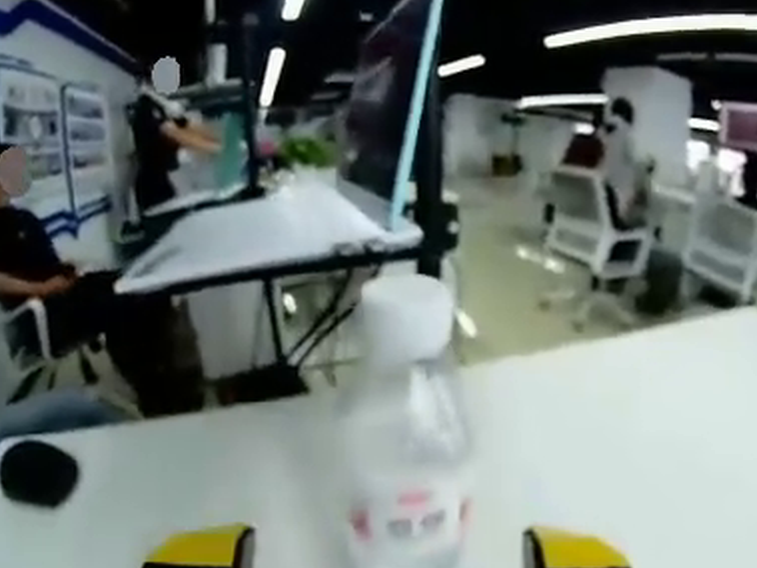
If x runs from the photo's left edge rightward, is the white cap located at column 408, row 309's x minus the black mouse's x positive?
yes

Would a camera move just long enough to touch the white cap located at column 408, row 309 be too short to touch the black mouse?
yes

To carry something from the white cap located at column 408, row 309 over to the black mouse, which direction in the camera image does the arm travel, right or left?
left

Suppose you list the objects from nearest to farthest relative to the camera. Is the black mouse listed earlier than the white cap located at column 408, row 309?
no

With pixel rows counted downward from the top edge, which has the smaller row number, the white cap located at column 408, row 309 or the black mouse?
the white cap

